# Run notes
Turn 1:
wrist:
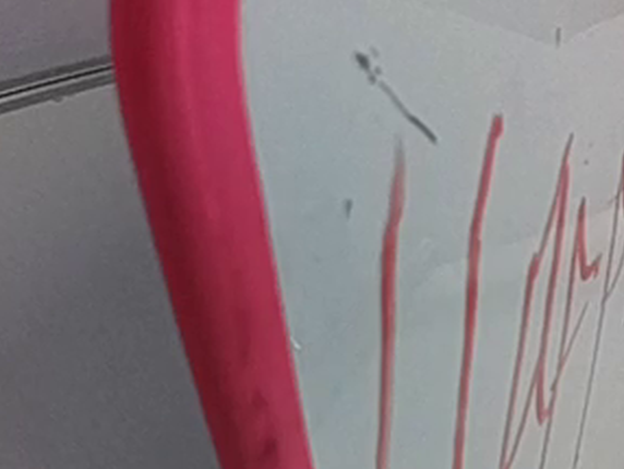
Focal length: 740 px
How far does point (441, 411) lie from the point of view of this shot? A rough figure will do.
Close to 0.07 meters.
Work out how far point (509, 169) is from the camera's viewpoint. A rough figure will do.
0.07 meters or so.
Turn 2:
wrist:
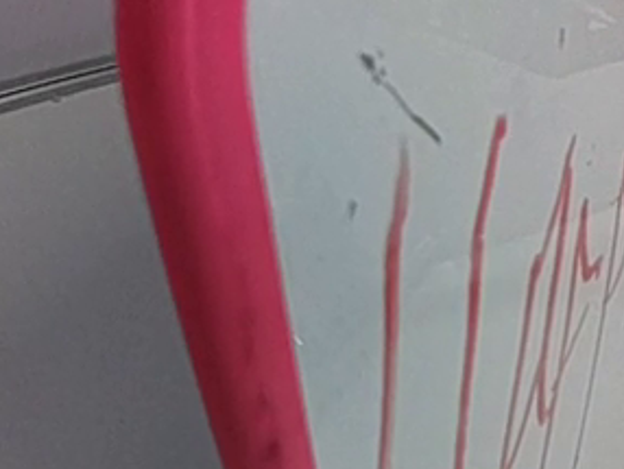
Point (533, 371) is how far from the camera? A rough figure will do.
Depth: 0.10 meters.
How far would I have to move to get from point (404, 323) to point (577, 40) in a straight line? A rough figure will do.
roughly 0.04 meters
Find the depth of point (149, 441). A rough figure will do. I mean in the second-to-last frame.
That's 0.31 meters.
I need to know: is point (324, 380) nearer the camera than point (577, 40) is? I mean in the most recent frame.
yes
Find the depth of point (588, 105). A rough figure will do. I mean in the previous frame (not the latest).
It's roughly 0.09 meters from the lens.
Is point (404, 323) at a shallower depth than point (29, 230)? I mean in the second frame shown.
yes
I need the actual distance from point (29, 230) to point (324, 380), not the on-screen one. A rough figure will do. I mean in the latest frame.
I'd say 0.36 meters.
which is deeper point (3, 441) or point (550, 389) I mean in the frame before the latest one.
It's point (3, 441).
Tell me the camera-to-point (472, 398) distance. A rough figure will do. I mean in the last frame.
I'd say 0.08 meters.
